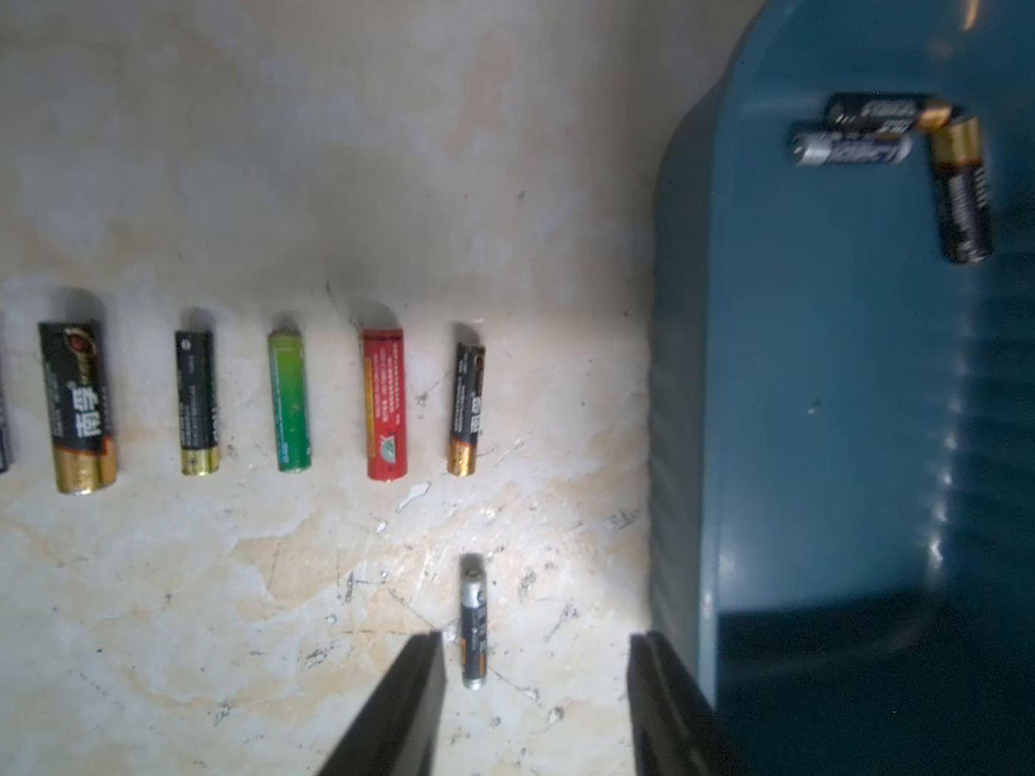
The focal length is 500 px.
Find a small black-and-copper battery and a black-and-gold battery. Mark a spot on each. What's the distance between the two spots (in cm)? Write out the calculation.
Small black-and-copper battery: pixel (465, 425), depth ≈ 16.9 cm
Black-and-gold battery: pixel (190, 342), depth ≈ 15.0 cm
Offset across the image ≈ 8.4 cm
Depth offset = 16.9 − 15.0 = 1.9 cm
Distance = √(offset across the image² + depth offset²) = √(8.4² + 1.9²) = 8.6 cm
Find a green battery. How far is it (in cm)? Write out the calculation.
Pixel: (283, 342)
Opposite edges: (285, 331), (294, 471)
Size in pixels = √((294 − 285)² + (471 − 331)²) = 140 px
True size ≈ 4.3 cm
Depth = focal length × true size / size in pixels = 500 × 4.3 / 140 = 15.4 cm
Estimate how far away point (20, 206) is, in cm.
14.5
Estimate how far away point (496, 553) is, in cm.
18.9
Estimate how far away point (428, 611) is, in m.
0.188
